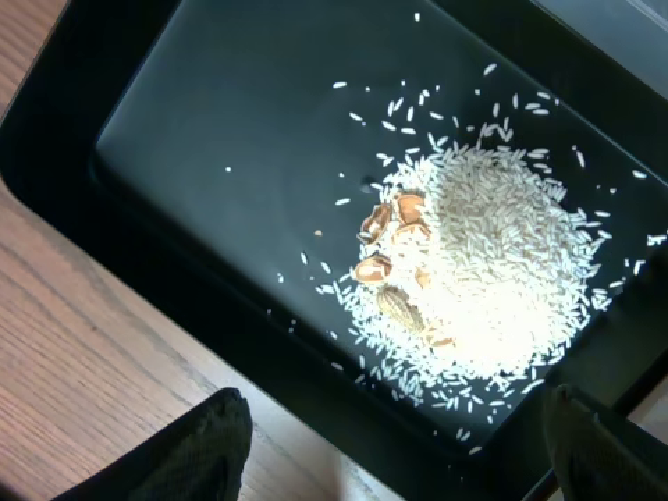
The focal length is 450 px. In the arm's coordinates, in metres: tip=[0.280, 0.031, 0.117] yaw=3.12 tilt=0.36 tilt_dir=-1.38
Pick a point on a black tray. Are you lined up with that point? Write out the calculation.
Black tray: at (118, 150)
Where the gripper would land: (410, 296)
Gap right in the image ≈ -0.149 m
Gap up in the image ≈ 0.069 m
Image right, in the arm's axes = (cos(yaw), sin(yaw)) = (cos(3.12), sin(3.12)) = (-1.000, 0.022)
Image up, in the arm's axes = (-sin(yaw), cos(yaw)) = (-0.022, -1.000)
Move = gap right · image right + gap up · image up = -0.149 · (-1.000, 0.022) + 0.069 · (-0.022, -1.000) = (0.147, -0.072) m
New position = tip + move = (0.280, 0.031) + (0.147, -0.072) = (0.427, -0.041) m
Length of the move = √(0.147² + (-0.072)²) = 0.164 m
Lined up (within 0.02 m)? 0.164 ≥ 0.02, so no
